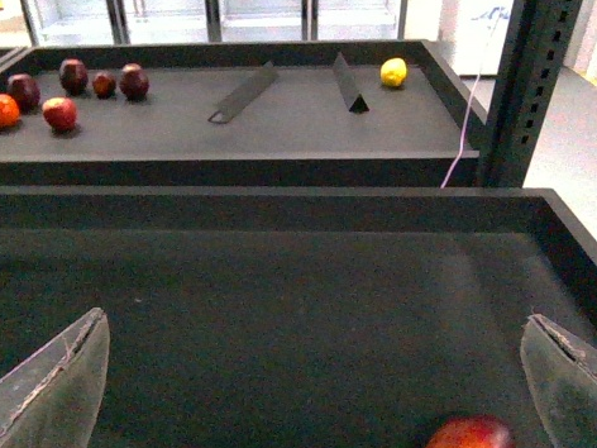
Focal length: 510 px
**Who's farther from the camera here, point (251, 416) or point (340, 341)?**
point (340, 341)

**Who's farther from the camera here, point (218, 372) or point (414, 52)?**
point (414, 52)

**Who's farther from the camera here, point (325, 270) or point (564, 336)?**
point (325, 270)

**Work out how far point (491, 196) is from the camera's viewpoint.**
approximately 77.7 centimeters

